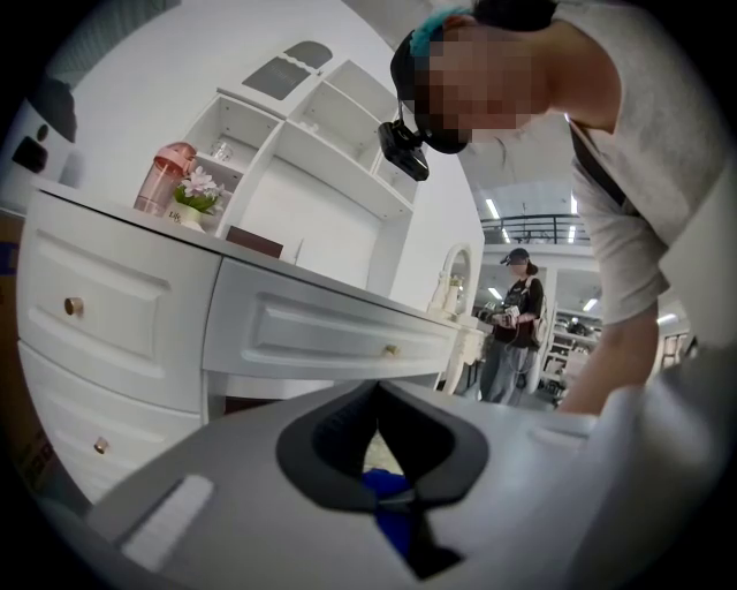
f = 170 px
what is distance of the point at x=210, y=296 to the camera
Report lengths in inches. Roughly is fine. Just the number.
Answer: 6
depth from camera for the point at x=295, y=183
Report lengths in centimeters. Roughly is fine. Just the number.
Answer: 70
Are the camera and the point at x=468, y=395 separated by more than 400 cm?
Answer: no
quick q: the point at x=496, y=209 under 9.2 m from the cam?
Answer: yes
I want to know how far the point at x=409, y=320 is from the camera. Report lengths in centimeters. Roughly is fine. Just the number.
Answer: 37
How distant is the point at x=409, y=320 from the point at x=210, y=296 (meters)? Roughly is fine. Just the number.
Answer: 0.35
